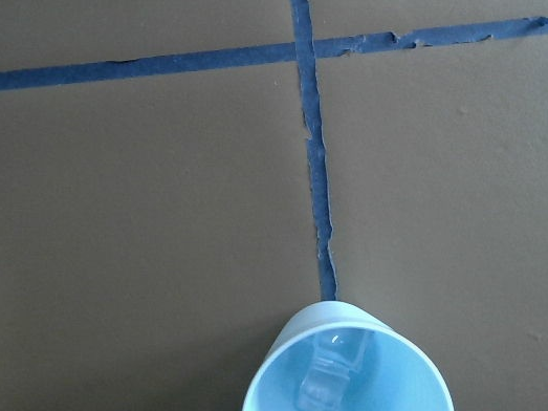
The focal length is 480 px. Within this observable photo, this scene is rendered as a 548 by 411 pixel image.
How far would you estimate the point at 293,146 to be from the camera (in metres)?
0.255

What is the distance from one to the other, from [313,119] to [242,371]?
139mm

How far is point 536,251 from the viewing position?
251 mm

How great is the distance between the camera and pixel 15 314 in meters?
0.265

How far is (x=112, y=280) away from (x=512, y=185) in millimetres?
218

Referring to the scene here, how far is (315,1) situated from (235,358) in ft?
0.634

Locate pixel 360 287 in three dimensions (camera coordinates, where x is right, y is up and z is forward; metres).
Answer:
(0.046, -0.044, 0.256)

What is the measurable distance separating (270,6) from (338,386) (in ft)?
0.664

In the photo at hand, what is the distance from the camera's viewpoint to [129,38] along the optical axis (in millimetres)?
257

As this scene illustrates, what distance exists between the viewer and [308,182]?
0.839ft

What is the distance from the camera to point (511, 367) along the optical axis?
0.831 ft

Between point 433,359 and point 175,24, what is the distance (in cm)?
22.3

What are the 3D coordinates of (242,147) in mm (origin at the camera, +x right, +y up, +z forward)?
(-17, 31, 257)

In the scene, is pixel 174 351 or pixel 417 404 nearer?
pixel 417 404

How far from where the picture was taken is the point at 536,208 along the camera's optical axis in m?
0.251

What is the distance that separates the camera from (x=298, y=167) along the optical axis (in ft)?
0.839

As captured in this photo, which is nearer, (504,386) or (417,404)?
(417,404)

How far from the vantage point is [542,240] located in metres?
0.251

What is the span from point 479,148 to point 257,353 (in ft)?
0.526

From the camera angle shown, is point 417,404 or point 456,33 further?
point 456,33

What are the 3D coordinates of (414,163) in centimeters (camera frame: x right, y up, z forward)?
(7.4, 2.2, 25.3)
